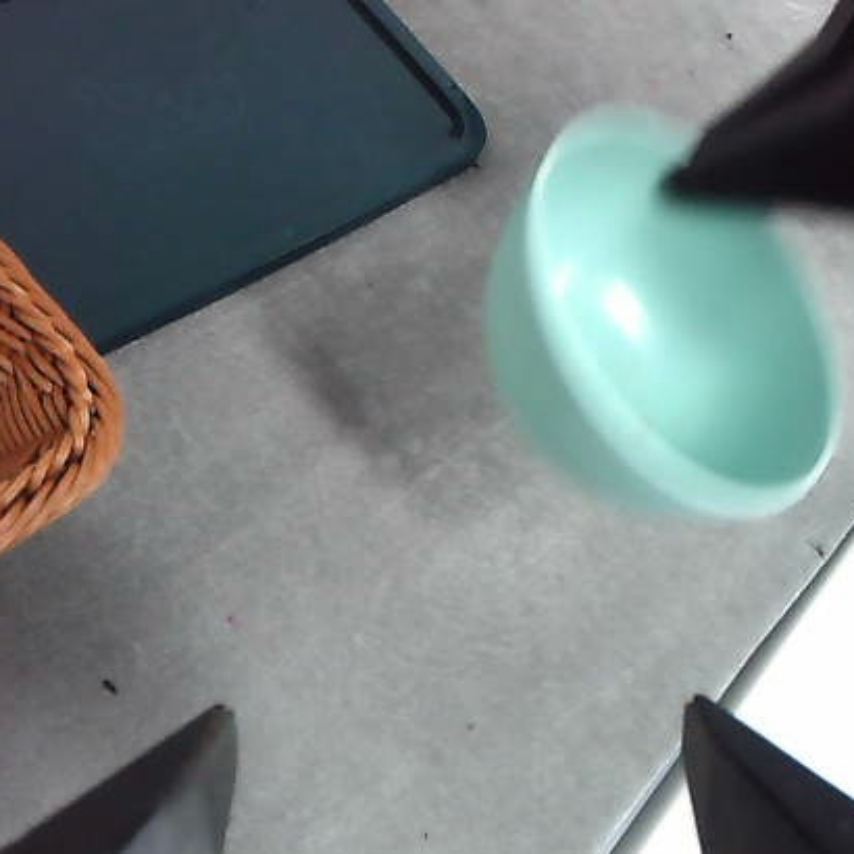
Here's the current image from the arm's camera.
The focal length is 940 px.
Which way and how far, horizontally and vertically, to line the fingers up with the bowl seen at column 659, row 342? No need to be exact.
right 68 mm, up 7 mm

